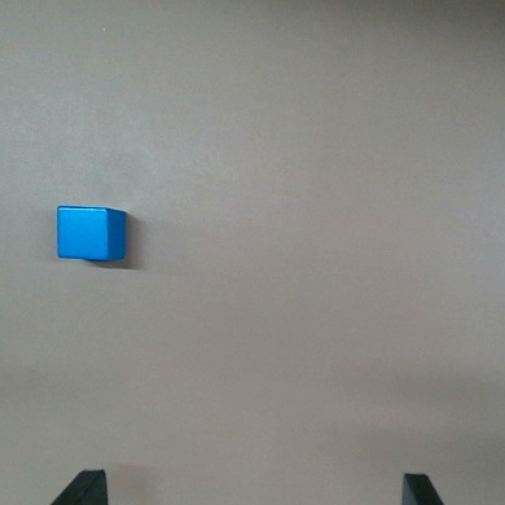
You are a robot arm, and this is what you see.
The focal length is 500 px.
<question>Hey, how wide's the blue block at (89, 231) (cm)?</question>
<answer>6.3 cm.</answer>
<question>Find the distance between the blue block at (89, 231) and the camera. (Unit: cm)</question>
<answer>48.1 cm.</answer>
